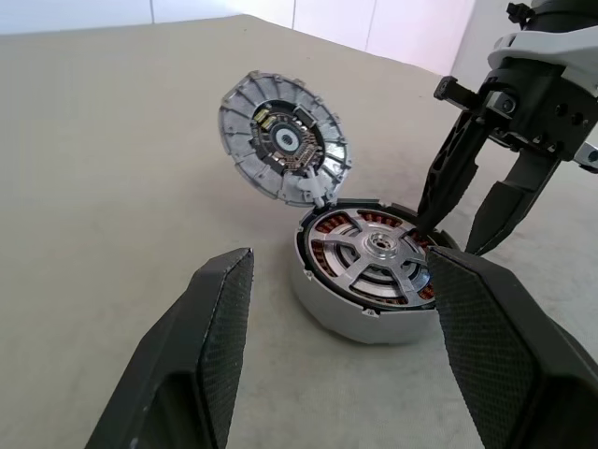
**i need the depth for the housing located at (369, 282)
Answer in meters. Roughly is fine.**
roughly 0.19 meters

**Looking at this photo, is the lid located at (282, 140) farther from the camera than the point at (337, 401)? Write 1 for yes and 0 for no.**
1

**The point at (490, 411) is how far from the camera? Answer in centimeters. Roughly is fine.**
roughly 7 centimeters

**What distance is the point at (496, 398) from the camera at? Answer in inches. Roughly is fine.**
roughly 3 inches

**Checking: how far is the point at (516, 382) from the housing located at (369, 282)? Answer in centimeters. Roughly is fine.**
roughly 13 centimeters

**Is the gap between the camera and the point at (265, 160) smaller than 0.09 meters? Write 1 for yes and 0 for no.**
0

